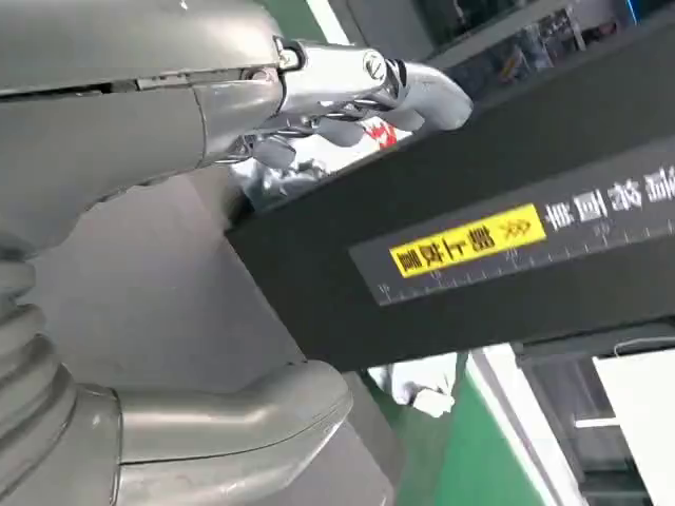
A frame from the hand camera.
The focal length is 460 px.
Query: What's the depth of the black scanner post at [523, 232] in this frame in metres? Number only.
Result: 0.238
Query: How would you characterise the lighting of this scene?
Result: Bright, with some overexposed white areas.
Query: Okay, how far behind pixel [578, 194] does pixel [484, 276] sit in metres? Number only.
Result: 0.040
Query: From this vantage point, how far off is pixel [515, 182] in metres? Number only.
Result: 0.228
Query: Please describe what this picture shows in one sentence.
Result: A grey robotic hand is positioned beside a black structure bearing a ruled strip with a yellow label, with a grey surface and a green floor visible beyond.
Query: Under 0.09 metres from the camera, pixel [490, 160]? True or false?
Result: false
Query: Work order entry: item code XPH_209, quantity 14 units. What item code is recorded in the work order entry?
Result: The recorded item code is XPH_209.
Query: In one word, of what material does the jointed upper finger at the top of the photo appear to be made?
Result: Metal
